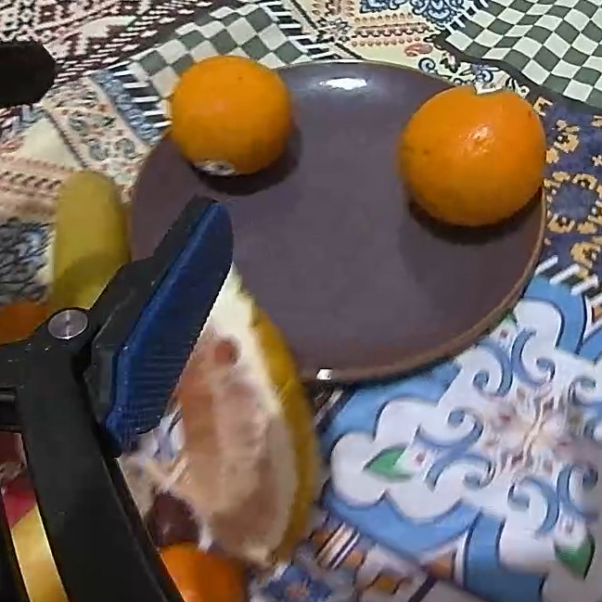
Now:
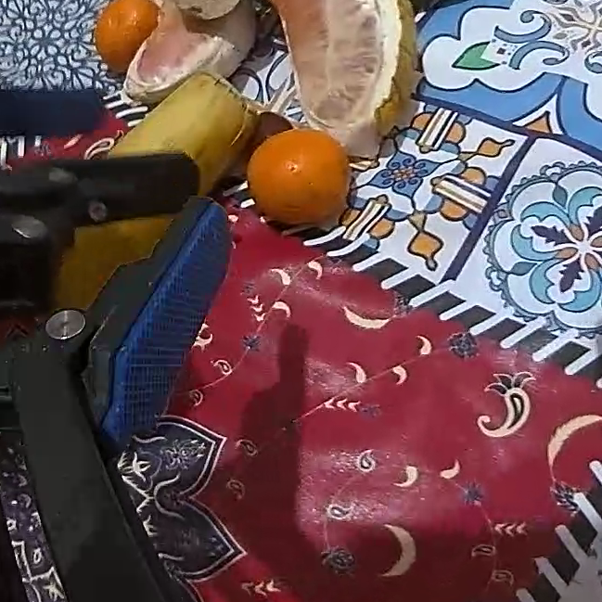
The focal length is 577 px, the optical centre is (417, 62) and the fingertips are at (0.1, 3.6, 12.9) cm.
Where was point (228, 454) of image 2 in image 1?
out of view
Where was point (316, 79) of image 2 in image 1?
[210, 490]
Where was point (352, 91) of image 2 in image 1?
[245, 520]
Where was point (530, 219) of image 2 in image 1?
out of view
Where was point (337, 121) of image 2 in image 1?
[230, 542]
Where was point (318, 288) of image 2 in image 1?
out of view
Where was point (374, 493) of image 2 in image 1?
out of view
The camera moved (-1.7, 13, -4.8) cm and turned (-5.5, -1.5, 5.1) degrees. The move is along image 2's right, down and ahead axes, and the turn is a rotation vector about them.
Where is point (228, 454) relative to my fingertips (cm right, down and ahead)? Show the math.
Same point in image 1: out of view, so can't triangulate
Depth by eye ≈ 12.0 cm
Right of the camera ≈ -5.0 cm
Down from the camera ≈ 10.3 cm
From the fingertips = (right, down, depth) − fingertips = (-5.0, 10.3, 12.0) − (0.1, 3.6, 12.9) = (-5.1, 6.7, -0.9) cm
If I closed now, would that point be between the fingertips? no
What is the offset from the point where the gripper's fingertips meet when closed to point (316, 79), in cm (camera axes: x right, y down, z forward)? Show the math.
Same point in image 1: (210, 490)
Lens distortion: too large to triangulate
Depth by eye ≈ 20.9 cm
Right of the camera = (x − centre x) × depth ÷ focal length = (316 − 417) × 20.9 ÷ 577 = -3.7 cm
Down from the camera = (y − centre y) × depth ÷ focal length = (79 − 62) × 20.9 ÷ 577 = 0.6 cm
From the fingertips = (right, down, depth) − fingertips = (-3.7, 0.6, 20.9) − (0.1, 3.6, 12.9) = (-3.8, -3.0, 8.0) cm
If I closed now, would that point be between the fingertips? no
